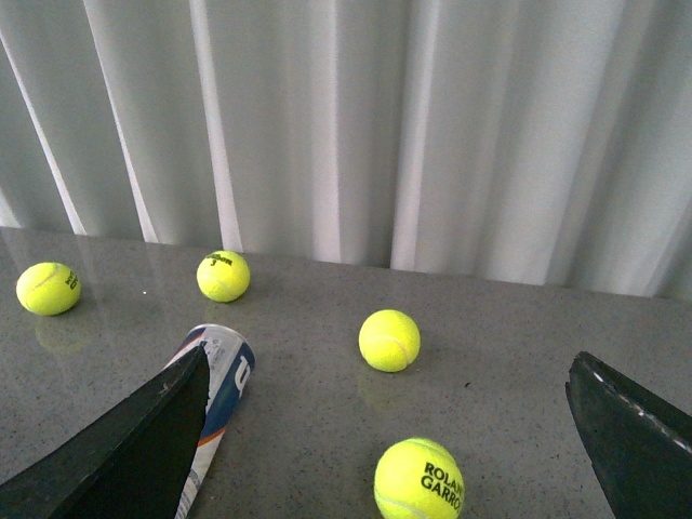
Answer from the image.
Question: What's the length of the vector from the spot at pixel 34,22 to the spot at pixel 382,244? Answer in metres.
Answer: approximately 0.562 metres

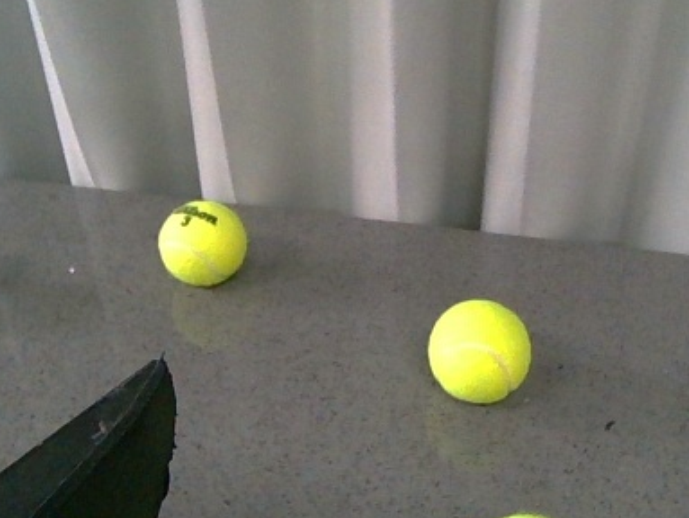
Question: What's the length of the vector from the spot at pixel 245,261 to the spot at pixel 499,186? Answer in metres.
Answer: approximately 0.236 metres

